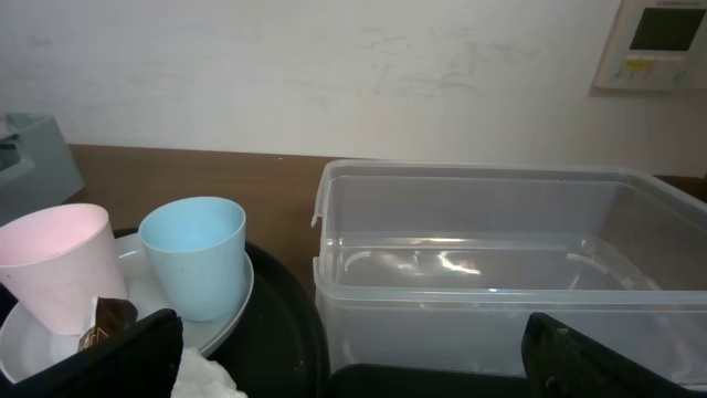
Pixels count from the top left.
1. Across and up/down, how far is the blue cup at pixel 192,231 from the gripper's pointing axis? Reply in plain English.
Move 133 millimeters left and 79 millimeters down.
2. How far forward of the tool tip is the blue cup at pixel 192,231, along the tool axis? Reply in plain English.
189 millimeters in the pointing direction.
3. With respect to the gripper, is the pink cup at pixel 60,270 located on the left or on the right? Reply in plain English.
My answer: left.
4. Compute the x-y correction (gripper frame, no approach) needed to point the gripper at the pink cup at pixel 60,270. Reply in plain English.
Move the gripper 197 millimeters left and 73 millimeters down.
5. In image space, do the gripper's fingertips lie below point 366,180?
Yes.
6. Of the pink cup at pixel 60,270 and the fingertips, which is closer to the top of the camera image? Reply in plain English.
The pink cup at pixel 60,270 is nearer the top of the camera image than the fingertips.
